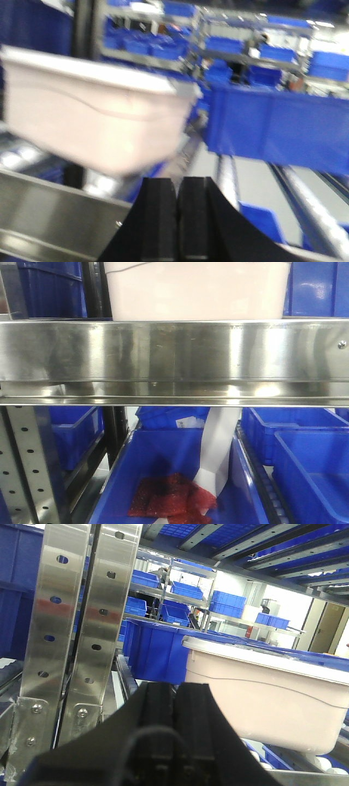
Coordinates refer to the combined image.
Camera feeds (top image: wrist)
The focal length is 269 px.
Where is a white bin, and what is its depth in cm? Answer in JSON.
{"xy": [92, 111], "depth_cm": 35.9}
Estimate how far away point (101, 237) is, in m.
0.274
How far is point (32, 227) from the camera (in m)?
0.285
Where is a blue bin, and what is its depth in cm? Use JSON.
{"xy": [278, 128], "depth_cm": 62.0}
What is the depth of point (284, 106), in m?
0.607
